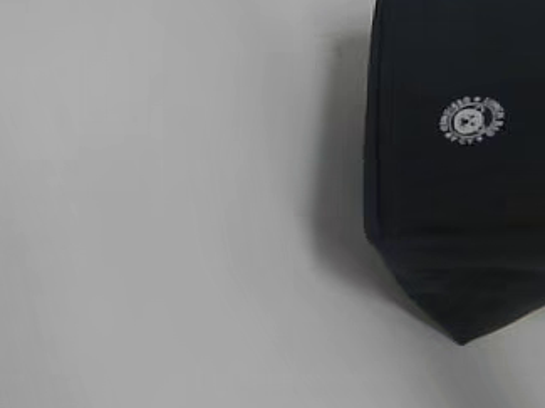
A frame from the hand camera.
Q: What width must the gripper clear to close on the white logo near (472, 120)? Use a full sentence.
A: In reality, the white logo near (472, 120) is 3.2 centimeters wide.
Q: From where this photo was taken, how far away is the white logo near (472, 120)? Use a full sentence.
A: In camera coordinates, the white logo near (472, 120) has a depth of 44.9 centimeters.
